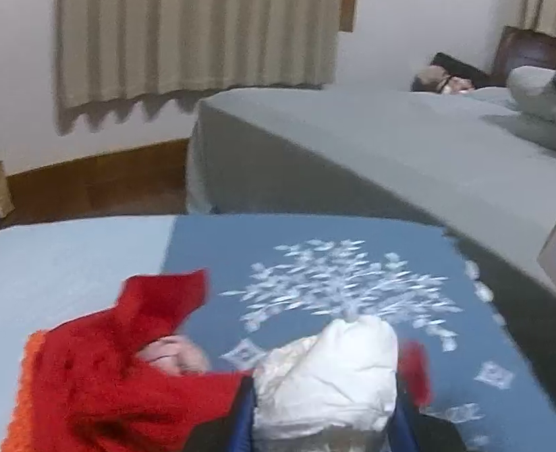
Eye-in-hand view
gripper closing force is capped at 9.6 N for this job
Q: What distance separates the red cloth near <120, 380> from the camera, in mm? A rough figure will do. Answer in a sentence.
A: As far as I can tell, the red cloth near <120, 380> is 220 mm from the camera.
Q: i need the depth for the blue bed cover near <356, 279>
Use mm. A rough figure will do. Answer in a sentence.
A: The blue bed cover near <356, 279> sits 388 mm from the camera.
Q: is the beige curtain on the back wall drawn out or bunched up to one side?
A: it's drawn out across the wall, hanging in loose folds.
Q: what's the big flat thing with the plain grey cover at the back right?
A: a bed
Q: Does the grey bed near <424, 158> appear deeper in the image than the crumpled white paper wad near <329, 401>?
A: yes
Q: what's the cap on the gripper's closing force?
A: the closing force is capped at 9.6 N.
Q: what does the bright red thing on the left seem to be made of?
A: soft fabric
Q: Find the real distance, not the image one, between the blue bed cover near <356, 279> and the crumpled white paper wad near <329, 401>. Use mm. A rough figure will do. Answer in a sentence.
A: The distance from the blue bed cover near <356, 279> to the crumpled white paper wad near <329, 401> is 303 mm.
